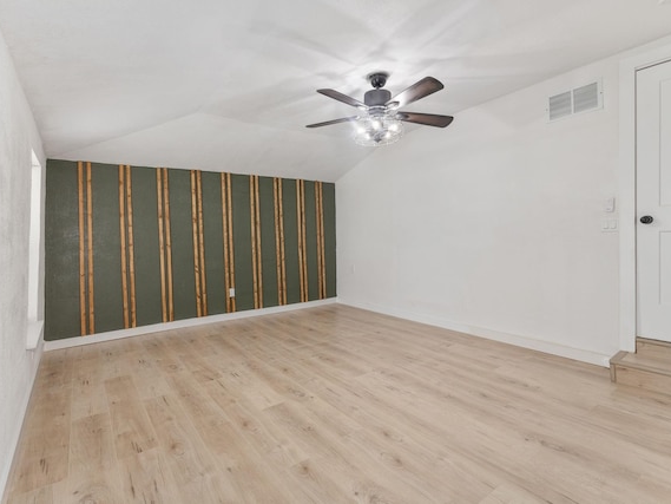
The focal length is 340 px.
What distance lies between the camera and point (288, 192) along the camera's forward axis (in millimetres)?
5619

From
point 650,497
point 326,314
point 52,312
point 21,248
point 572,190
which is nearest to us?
point 650,497

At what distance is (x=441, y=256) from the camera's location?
431 cm

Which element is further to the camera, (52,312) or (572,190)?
(52,312)

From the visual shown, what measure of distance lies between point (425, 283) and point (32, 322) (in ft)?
14.0

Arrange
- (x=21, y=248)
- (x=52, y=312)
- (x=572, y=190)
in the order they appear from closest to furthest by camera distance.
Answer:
1. (x=21, y=248)
2. (x=572, y=190)
3. (x=52, y=312)

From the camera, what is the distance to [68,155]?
12.6ft

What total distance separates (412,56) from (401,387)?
8.35 feet

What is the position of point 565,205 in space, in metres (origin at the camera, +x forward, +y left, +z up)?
(3.16, -2.15, 0.43)

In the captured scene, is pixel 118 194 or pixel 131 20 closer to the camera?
pixel 131 20

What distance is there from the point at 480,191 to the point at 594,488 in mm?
2937

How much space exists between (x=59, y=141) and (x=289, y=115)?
7.45 feet

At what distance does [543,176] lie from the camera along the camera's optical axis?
10.8ft

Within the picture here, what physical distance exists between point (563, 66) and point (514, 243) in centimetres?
166

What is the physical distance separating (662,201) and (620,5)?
1.47 metres

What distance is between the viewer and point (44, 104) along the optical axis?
2.41 m

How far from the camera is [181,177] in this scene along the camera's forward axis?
4.65 metres

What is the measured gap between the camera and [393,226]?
16.4ft

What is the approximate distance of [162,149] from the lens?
13.5 feet

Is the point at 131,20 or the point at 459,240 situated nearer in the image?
the point at 131,20

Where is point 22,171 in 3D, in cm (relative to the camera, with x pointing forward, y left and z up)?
(221, 204, 52)

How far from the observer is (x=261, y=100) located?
3314 mm

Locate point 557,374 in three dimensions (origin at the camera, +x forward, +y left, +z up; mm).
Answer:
(2785, -1831, -1013)
